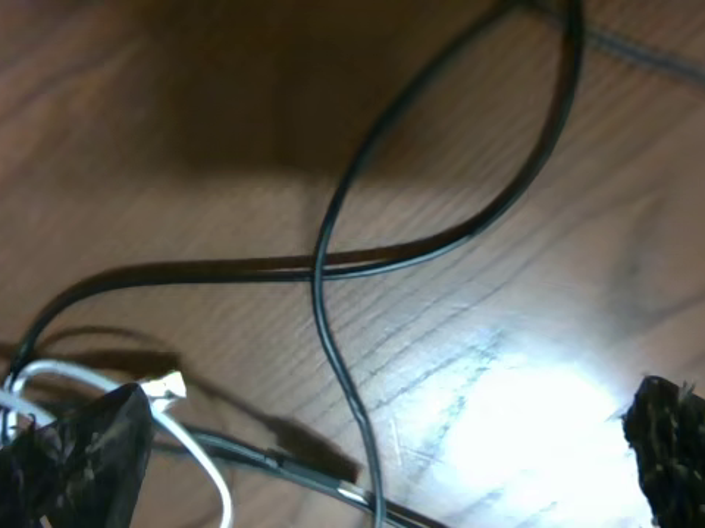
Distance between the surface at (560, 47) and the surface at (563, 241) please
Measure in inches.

3.0 in

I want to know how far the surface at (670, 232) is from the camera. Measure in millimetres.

188 mm

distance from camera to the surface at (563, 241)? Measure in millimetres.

192 mm

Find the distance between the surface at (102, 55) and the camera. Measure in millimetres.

193 mm

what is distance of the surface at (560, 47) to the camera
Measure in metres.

0.181 m

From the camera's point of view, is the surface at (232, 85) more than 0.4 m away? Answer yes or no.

no

